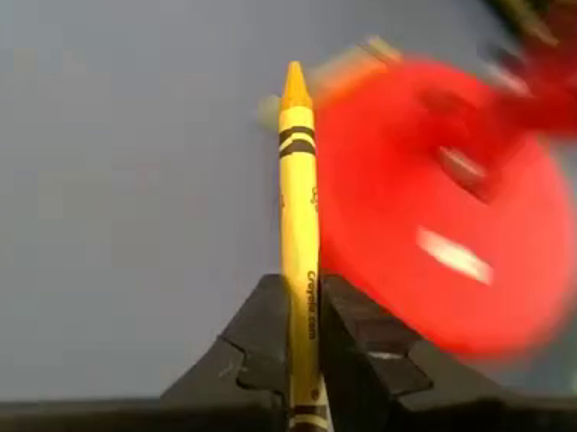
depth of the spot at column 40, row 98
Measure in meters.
0.195 meters
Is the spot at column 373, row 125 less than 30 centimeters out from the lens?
Yes
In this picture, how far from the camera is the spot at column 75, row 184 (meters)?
0.190 meters
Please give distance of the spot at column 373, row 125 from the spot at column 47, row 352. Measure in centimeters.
16.0 centimeters
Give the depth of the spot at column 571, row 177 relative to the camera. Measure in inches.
12.0 inches
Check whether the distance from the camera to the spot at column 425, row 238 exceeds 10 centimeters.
Yes
